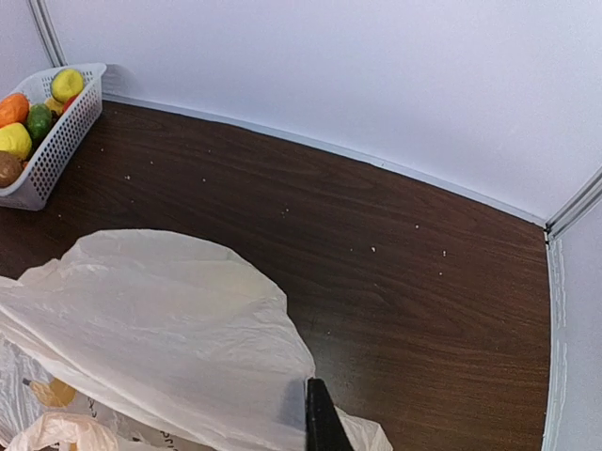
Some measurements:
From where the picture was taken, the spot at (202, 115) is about 0.577 meters away.
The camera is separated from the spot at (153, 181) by 0.479 meters.
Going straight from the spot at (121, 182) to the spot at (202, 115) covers 0.207 meters.
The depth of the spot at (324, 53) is 0.427 meters.
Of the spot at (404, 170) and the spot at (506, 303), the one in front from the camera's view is the spot at (506, 303).
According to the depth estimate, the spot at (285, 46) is 0.436 meters from the camera.
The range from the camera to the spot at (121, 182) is 0.474 meters.
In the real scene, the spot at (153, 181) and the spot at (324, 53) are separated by 0.336 meters, point to point.
